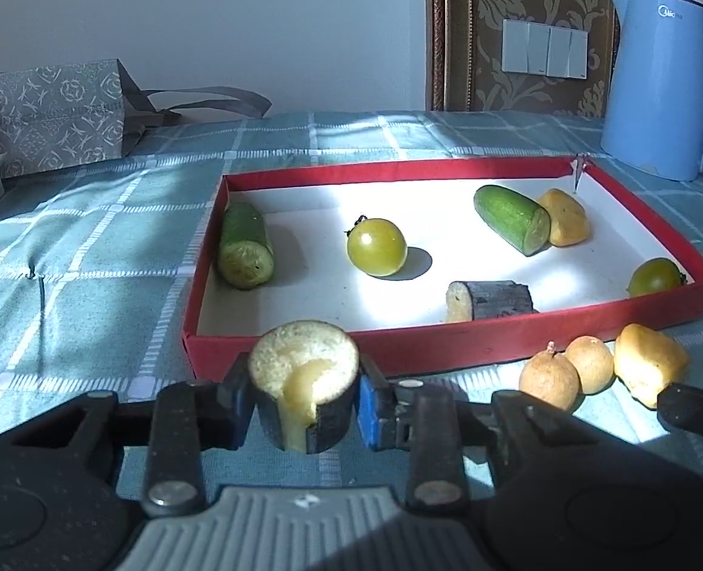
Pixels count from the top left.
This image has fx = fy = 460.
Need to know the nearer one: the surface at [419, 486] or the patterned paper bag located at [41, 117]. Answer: The closer one is the surface at [419, 486].
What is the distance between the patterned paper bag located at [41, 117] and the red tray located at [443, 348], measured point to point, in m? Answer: Roughly 0.503 m.
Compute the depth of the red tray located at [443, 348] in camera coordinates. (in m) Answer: Looks like 0.200 m.
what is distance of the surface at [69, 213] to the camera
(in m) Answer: It's roughly 0.355 m from the lens.
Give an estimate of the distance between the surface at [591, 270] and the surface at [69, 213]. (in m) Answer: It's about 0.435 m.
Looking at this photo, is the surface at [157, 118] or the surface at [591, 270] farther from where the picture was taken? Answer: The surface at [157, 118].
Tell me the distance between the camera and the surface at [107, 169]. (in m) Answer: It's 0.440 m away.
